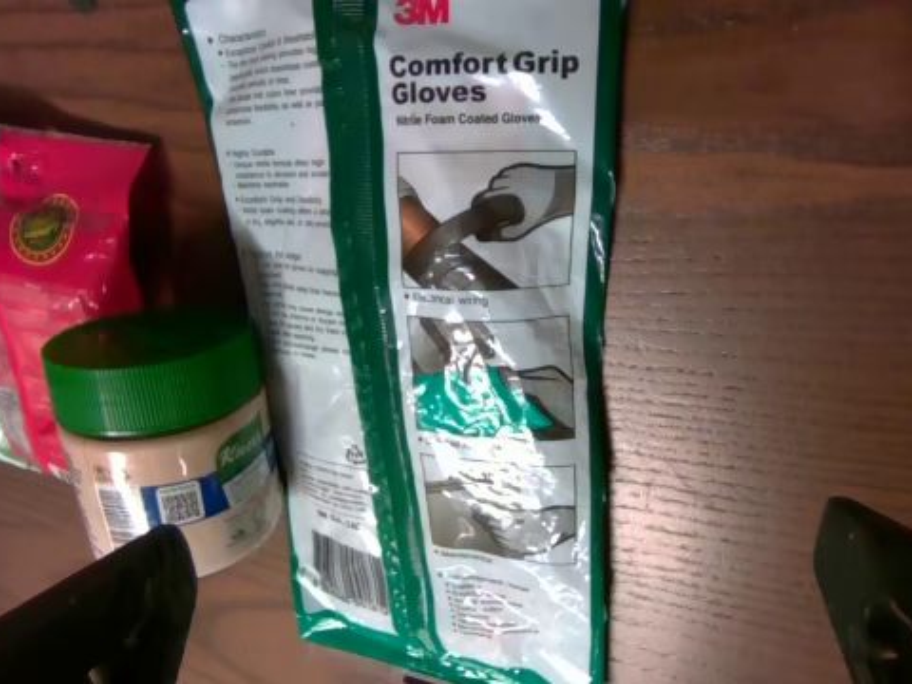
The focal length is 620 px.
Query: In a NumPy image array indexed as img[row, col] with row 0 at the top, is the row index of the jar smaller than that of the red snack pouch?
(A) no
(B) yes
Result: A
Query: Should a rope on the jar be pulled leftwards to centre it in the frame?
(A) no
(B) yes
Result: A
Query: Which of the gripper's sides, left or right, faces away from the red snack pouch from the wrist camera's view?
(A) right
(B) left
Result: A
